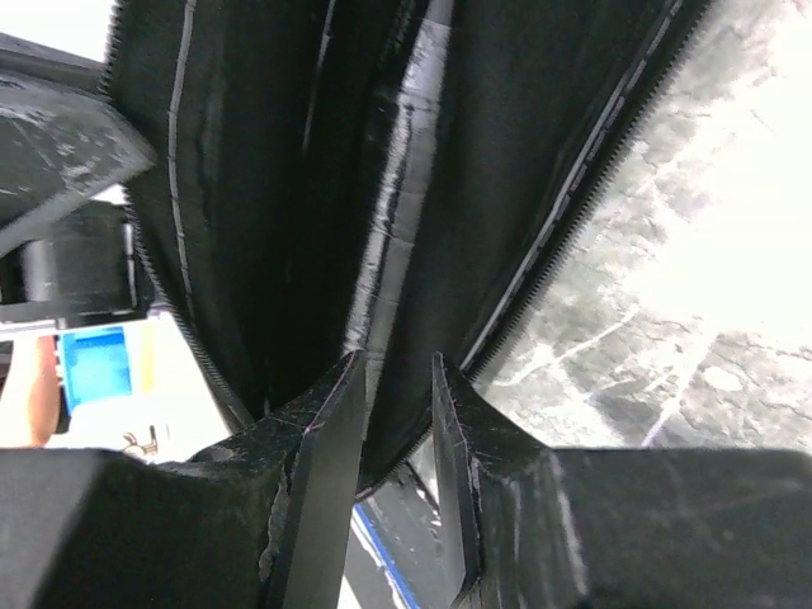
Question: If the end effector travels 3 centimeters straight along where it's pointed, does it stop short of the spot @ (400, 165)?
Answer: yep

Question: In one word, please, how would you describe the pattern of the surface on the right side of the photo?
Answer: Mottled

Question: Please check if the fingers are aligned to the spot @ (400, 165) within 1 centimeter.
Answer: nope

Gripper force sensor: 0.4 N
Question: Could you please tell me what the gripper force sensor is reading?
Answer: The gripper force sensor is reading 0.4 N.

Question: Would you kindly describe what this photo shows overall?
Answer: Two dark gripper fingers reach up from the bottom towards a black fabric item with zipper teeth along its edges and a grey strip down its middle. A mottled grey and white surface fills the right side. At the left there are dark mechanical-looking parts, something bright blue and part of a person's arm.

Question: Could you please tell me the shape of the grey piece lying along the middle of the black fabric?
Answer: A long, narrow strip

